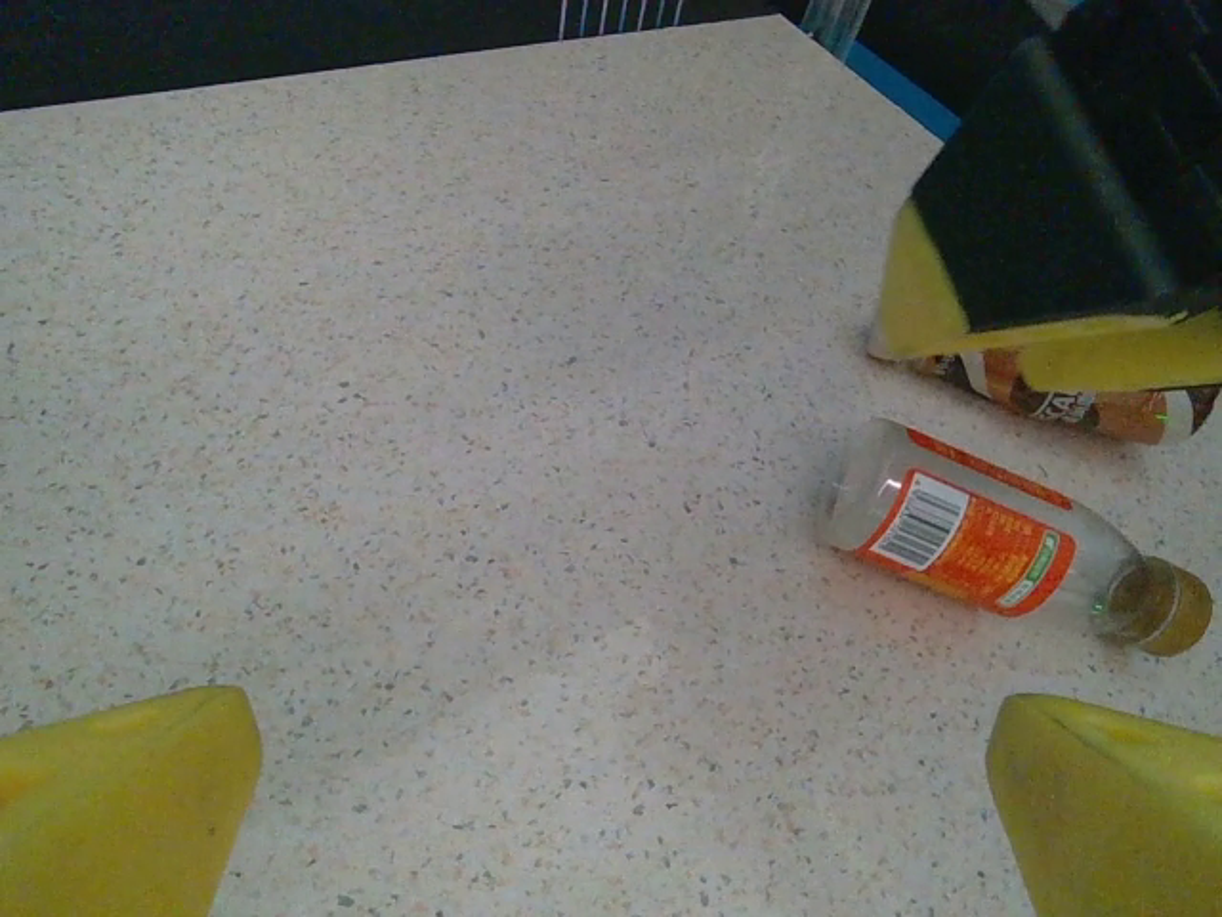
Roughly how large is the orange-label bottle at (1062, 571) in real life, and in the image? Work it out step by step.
Actual size ≈ 16.3 cm
Edges: (841, 474), (1201, 633)
Size in pixels = √((1201 - 841)² + (633 - 474)²) = 394 px
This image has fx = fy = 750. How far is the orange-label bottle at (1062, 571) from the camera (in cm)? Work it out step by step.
Depth = focal length · actual size / size in pixels = 750 · 16.3 / 394 = 31.0 cm
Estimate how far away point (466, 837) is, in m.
0.243
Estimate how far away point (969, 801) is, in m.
0.280
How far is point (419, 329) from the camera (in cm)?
36.6
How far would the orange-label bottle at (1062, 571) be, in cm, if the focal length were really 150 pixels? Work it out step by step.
Depth = focal length · actual size / size in pixels = 150 · 16.3 / 394 = 6.2 cm
